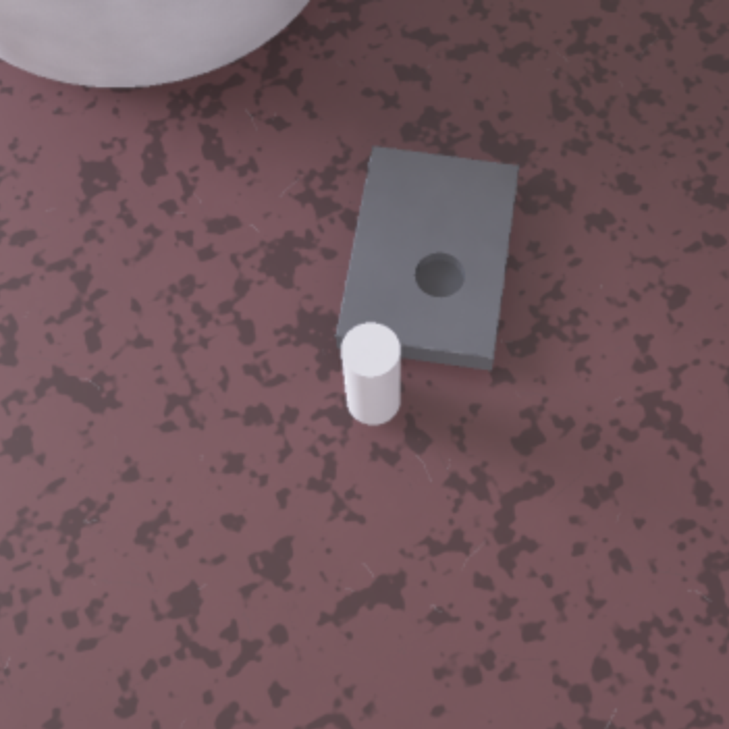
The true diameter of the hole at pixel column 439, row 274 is 2 centimetres.
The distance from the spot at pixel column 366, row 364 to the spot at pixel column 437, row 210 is 10 centimetres.
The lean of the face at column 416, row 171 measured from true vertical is 90 deg.
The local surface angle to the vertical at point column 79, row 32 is 11 deg.
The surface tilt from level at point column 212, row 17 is 78 deg.
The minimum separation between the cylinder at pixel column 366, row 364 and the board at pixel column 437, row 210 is 1 centimetre.
